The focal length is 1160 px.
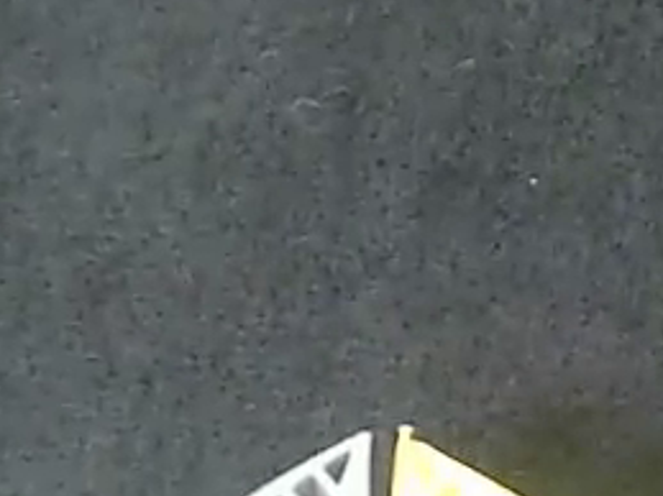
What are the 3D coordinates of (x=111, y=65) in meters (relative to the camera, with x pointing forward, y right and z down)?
(0.163, -0.030, -0.025)

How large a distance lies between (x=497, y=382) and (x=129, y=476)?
0.05m

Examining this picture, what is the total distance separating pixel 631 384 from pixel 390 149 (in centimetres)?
4.4

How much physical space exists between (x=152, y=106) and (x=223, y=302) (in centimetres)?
2.9

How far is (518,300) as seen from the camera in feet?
0.48

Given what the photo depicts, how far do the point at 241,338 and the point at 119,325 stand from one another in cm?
1.6

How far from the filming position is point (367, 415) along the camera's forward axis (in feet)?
0.48

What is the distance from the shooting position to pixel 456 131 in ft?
0.50

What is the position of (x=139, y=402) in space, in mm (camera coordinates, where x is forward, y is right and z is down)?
(151, -24, 20)

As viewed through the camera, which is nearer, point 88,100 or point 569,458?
point 569,458

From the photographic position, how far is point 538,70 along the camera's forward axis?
154 millimetres

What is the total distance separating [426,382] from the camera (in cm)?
14.6

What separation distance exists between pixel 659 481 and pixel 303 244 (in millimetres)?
54

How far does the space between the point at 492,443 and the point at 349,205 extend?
3.6 cm

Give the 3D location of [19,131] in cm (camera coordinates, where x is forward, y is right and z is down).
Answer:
(16.2, -4.2, -1.6)

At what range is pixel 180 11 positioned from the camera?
6.42 inches

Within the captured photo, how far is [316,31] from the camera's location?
0.16 meters

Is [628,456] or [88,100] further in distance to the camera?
[88,100]

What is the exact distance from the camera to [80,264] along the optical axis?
157 mm

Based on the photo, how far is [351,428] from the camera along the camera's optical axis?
0.480 feet
